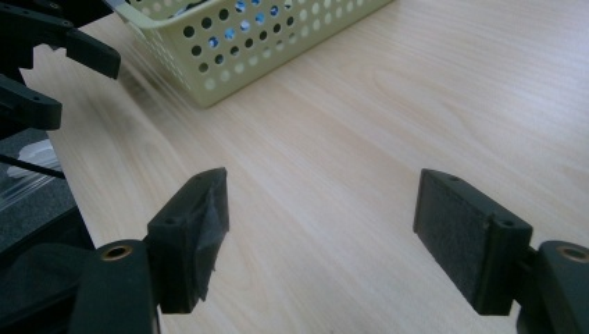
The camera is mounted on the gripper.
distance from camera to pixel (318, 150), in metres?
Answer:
0.224m.
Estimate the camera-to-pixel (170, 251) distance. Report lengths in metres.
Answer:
0.068m.
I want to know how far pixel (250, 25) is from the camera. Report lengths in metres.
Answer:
0.245m.
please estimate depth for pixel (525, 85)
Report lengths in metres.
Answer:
0.236m.
